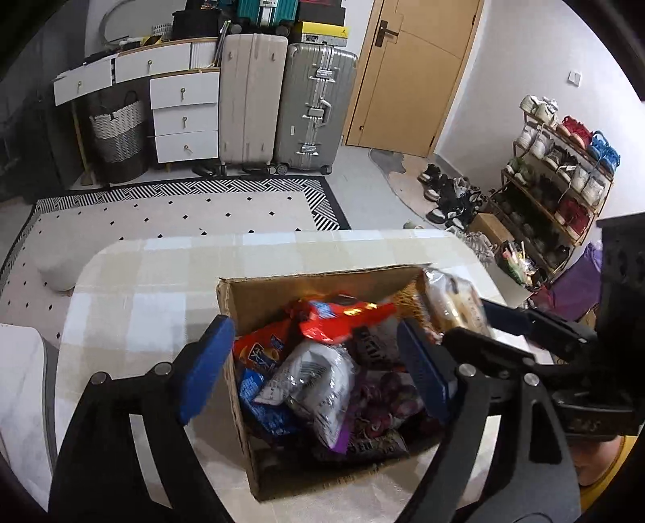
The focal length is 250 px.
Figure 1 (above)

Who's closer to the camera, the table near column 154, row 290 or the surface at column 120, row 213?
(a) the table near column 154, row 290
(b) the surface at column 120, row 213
(a)
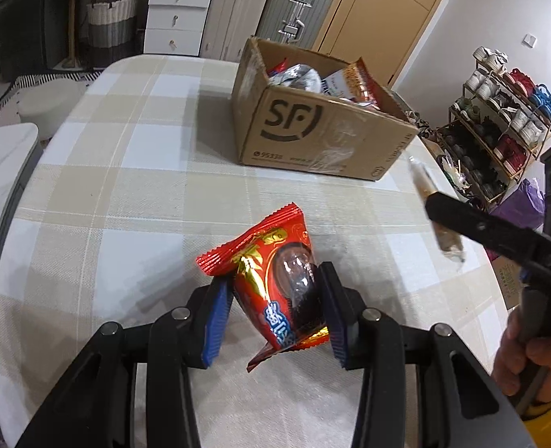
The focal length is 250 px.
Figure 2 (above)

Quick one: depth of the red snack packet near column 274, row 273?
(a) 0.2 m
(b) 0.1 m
(b)
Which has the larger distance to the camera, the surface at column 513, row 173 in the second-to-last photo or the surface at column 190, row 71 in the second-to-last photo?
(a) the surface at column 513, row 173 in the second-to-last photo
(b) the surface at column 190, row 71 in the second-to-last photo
(a)
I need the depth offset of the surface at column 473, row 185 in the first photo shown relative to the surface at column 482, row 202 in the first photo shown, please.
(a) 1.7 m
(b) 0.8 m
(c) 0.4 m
(c)
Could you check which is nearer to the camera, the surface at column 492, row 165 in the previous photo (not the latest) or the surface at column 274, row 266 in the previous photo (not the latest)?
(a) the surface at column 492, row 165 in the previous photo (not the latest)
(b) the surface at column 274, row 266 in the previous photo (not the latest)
(b)
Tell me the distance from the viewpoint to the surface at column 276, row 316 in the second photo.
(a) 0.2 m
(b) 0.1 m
(b)
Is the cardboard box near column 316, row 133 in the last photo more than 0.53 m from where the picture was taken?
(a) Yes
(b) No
(b)
